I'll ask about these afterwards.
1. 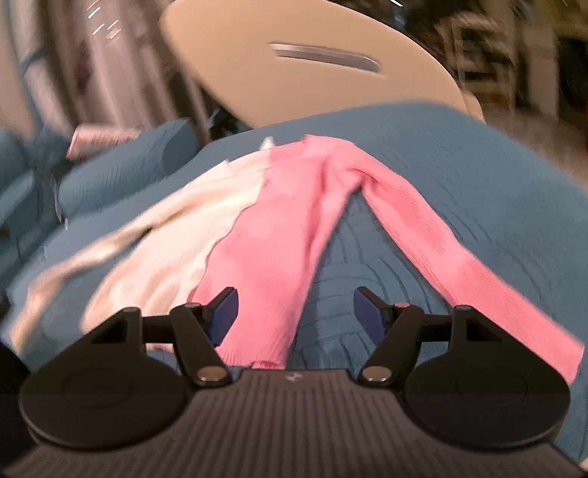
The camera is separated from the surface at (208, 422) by 45 mm.
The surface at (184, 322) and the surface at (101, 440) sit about 54 mm from each other.
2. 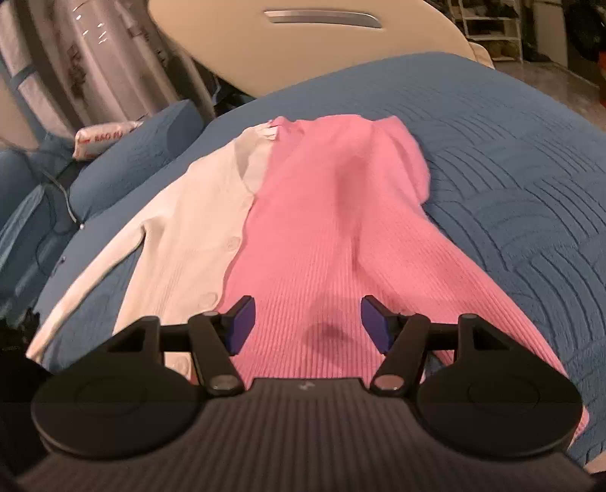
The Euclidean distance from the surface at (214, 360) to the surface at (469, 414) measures 63 mm.
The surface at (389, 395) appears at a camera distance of 57 mm.
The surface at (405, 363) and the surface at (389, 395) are 13 mm apart.
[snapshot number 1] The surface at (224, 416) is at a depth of 47 mm.
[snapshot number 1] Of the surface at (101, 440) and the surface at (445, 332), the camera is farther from the surface at (445, 332).
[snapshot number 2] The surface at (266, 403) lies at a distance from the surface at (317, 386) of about 12 mm.
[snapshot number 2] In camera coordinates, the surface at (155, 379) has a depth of 56 mm.
